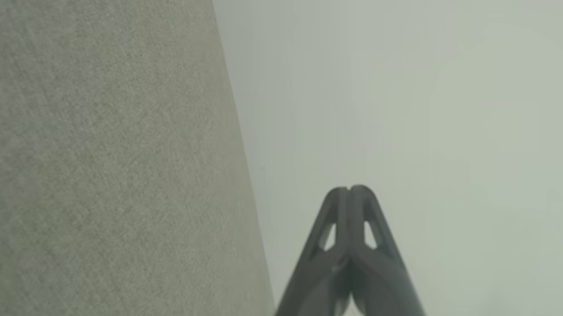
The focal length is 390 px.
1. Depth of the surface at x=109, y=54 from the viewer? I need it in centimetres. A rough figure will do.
The surface at x=109, y=54 sits about 23 centimetres away.
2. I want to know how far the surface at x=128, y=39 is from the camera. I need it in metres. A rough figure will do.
It's 0.25 metres away.
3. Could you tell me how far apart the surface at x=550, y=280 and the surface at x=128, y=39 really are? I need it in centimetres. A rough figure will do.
Roughly 82 centimetres in a straight line.
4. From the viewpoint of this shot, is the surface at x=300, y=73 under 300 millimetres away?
no
